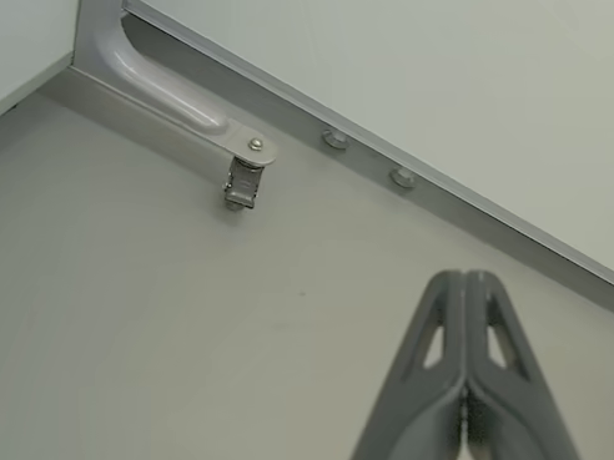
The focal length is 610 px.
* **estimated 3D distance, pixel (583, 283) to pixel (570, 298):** 4.9 cm
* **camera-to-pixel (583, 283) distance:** 82.0 cm
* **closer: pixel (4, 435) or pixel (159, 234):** Pixel (4, 435)
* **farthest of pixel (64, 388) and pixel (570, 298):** Pixel (570, 298)
